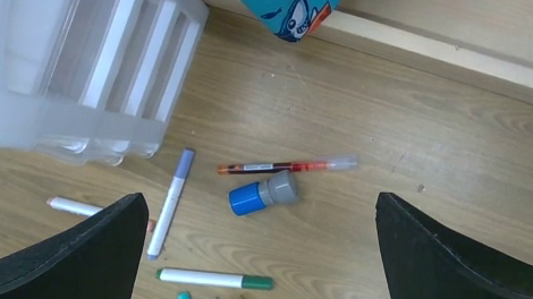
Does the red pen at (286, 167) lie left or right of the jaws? right
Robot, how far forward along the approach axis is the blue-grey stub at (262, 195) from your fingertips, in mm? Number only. 160
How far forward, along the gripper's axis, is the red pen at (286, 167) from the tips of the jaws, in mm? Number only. 191
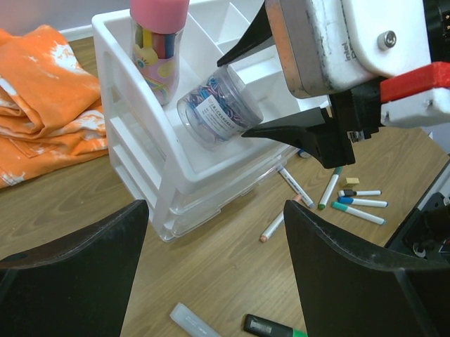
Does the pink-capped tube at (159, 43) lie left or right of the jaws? left
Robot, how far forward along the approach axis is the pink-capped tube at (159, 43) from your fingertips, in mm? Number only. 136
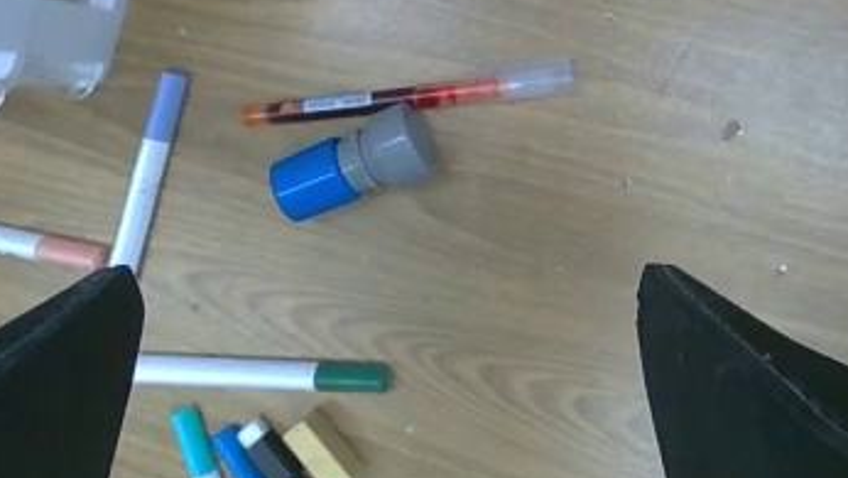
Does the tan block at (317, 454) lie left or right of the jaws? left
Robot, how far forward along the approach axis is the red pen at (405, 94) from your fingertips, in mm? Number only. 201
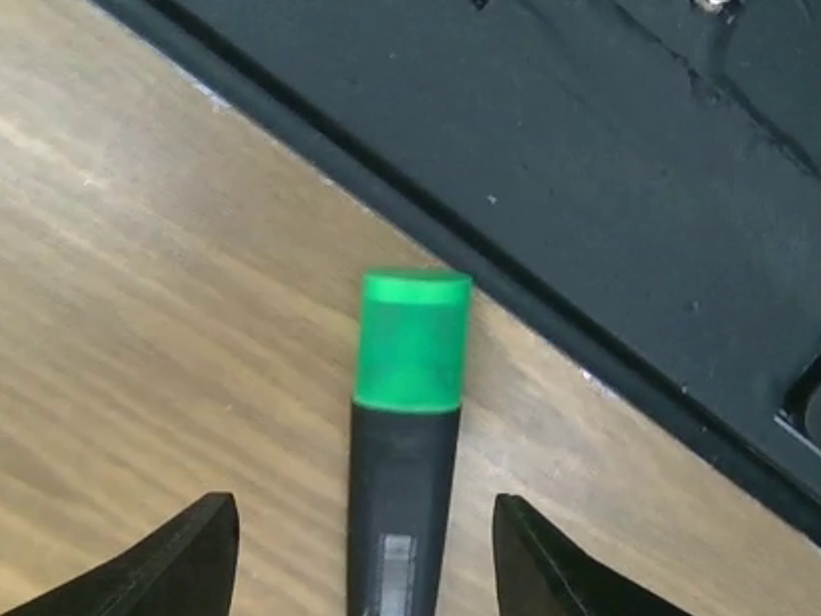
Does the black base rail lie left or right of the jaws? right
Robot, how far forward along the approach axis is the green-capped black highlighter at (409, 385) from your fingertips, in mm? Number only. 44
